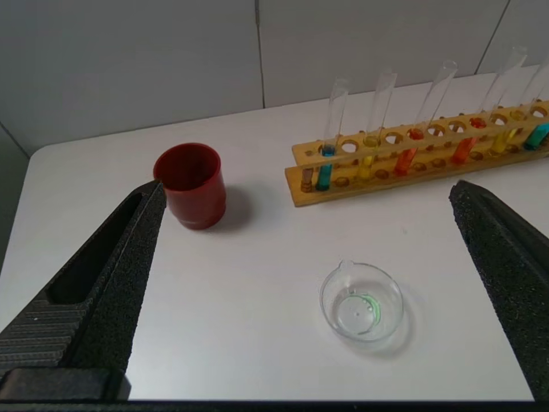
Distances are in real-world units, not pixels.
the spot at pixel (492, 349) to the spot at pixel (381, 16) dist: 47 cm.
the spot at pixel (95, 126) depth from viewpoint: 61 cm.
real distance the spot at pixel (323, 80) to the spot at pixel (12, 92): 47 cm.
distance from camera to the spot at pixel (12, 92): 52 cm.
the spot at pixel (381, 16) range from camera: 55 cm.
